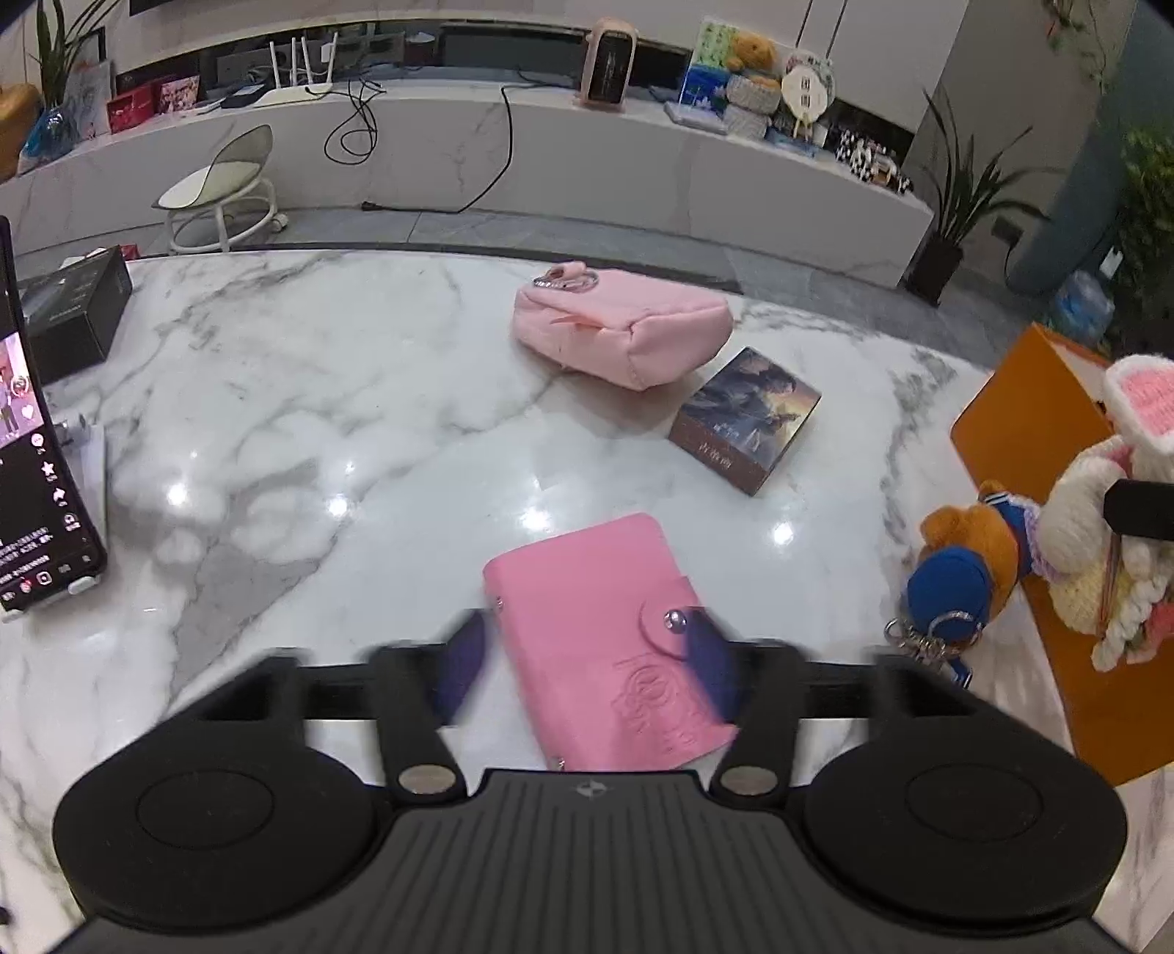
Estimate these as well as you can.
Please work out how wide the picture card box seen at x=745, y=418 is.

5.8 cm.

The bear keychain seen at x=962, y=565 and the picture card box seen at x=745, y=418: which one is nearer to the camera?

The bear keychain.

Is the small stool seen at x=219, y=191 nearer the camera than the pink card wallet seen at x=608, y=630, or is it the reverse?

The pink card wallet.

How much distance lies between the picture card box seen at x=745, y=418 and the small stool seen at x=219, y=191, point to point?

122.9 cm.

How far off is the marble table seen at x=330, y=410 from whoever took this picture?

26.9 cm.

